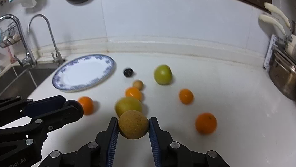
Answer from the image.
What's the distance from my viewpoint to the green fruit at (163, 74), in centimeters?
30

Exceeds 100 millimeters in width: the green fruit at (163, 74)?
No.

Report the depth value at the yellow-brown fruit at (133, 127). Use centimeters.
11

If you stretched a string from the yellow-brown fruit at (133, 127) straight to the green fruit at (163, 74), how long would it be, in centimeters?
21

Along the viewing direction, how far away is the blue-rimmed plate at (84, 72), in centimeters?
41

